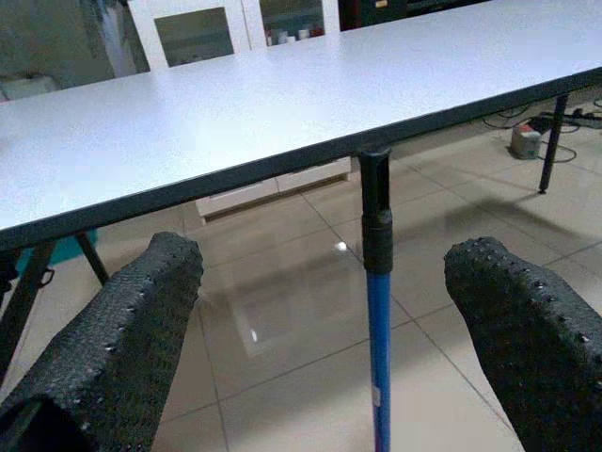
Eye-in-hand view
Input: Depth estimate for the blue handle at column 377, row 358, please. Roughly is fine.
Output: About 0.37 m.
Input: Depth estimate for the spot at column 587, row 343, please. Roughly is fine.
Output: About 0.06 m.
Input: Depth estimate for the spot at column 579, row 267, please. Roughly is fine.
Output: About 1.09 m.
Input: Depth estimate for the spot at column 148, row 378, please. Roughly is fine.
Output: About 0.07 m.
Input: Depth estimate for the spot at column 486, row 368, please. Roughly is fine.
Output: About 0.09 m.
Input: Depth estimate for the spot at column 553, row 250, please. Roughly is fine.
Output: About 1.17 m.
